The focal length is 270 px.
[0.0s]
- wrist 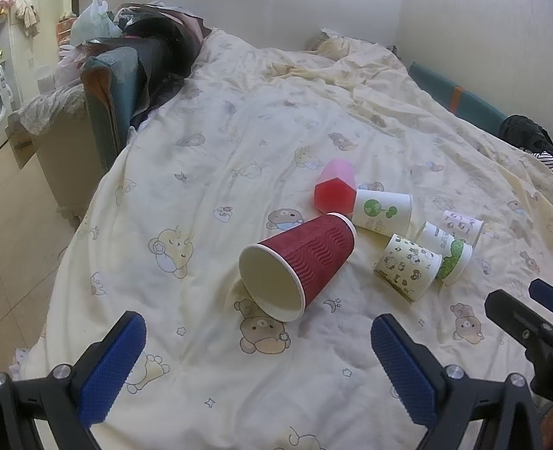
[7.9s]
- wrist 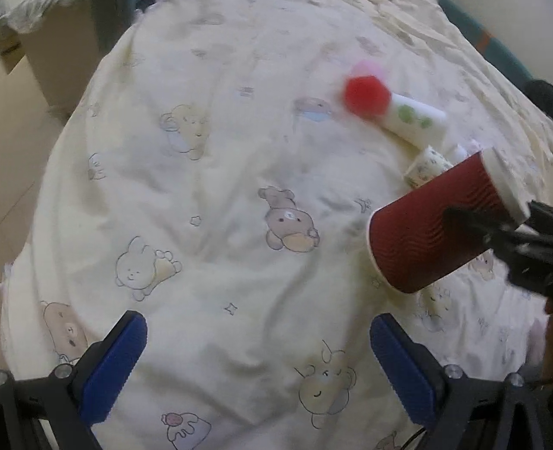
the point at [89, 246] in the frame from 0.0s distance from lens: 23.0 centimeters
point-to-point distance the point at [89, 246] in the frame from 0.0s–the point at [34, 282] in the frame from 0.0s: 88.1 centimeters
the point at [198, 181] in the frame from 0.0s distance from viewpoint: 37.1 centimeters
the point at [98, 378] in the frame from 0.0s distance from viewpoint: 5.9 centimeters
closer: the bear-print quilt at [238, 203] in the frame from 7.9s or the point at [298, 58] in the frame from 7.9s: the bear-print quilt at [238, 203] in the frame from 7.9s
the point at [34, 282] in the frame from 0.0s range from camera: 68.4 centimeters
